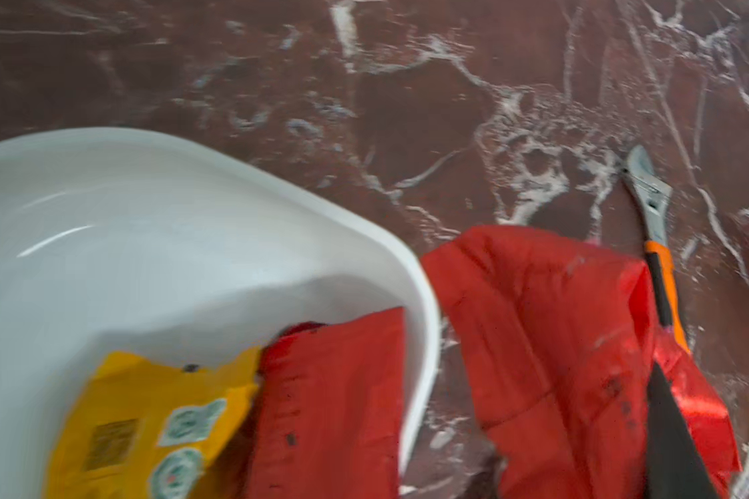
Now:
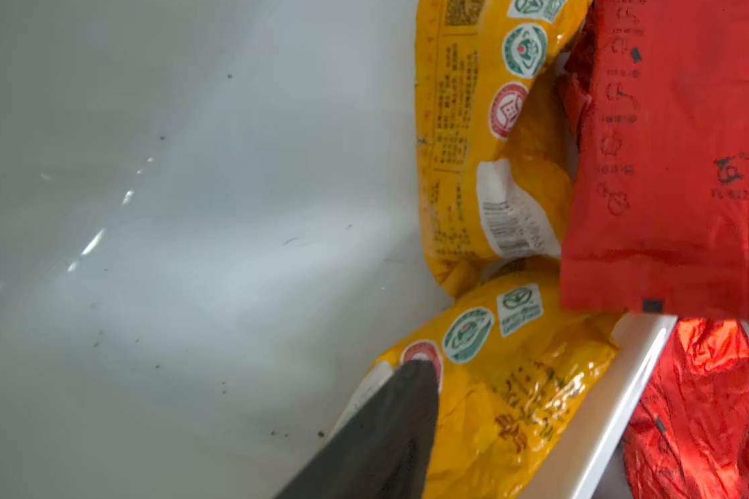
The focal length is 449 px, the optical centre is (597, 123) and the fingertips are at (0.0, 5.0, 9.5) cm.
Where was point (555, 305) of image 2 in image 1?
out of view
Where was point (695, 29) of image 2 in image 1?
[344, 396]
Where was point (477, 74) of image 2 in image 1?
out of view
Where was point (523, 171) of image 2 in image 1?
out of view
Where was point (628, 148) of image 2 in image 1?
out of view
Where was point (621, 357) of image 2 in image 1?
out of view
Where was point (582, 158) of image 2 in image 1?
out of view
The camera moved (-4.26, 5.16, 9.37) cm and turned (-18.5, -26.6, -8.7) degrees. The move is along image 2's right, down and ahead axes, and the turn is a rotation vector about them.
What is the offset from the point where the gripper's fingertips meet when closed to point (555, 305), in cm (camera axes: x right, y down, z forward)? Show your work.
Same point in image 1: out of view, so can't triangulate
Depth ≈ 12.2 cm
Right of the camera ≈ -1.2 cm
Down from the camera ≈ 4.6 cm
From the fingertips = (right, down, depth) - fingertips = (-1.2, 4.6, 12.2) - (0.0, 5.0, 9.5) = (-1.2, -0.4, 2.7) cm
Between the fingers? no
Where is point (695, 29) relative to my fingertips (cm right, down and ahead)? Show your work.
Same point in image 1: (344, 396)
Lens distortion: small, but non-square pixels can throw off triangulation
Depth ≈ 13.2 cm
Right of the camera ≈ 2.9 cm
Down from the camera ≈ -2.6 cm
From the fingertips = (right, down, depth) - fingertips = (2.9, -2.6, 13.2) - (0.0, 5.0, 9.5) = (2.9, -7.6, 3.7) cm
Between the fingers? no
